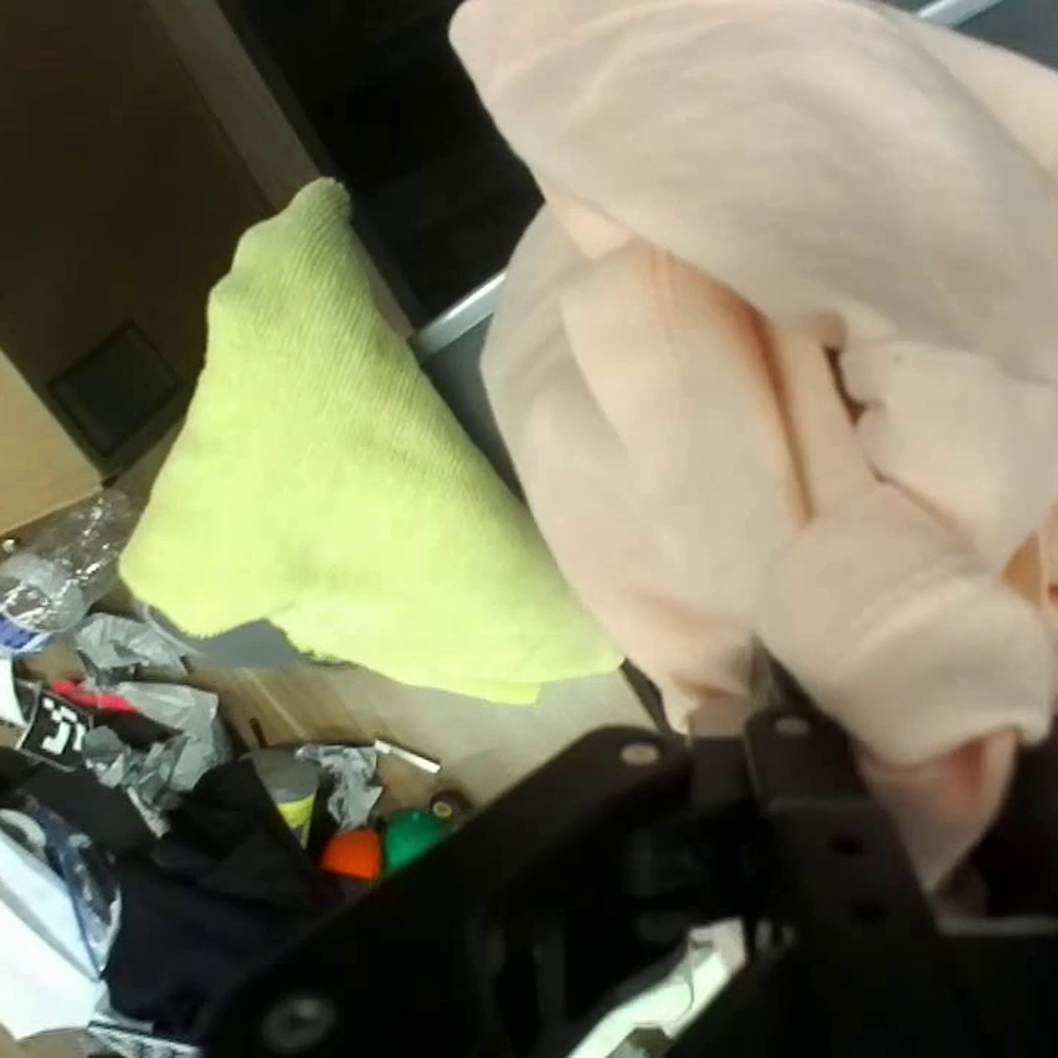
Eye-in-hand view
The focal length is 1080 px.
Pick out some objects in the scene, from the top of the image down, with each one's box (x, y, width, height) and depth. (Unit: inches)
- yellow-green cloth: [120, 181, 499, 521]; 12.0 in
- black cloth: [104, 760, 240, 279]; 33.8 in
- orange ball: [320, 829, 64, 51]; 35.7 in

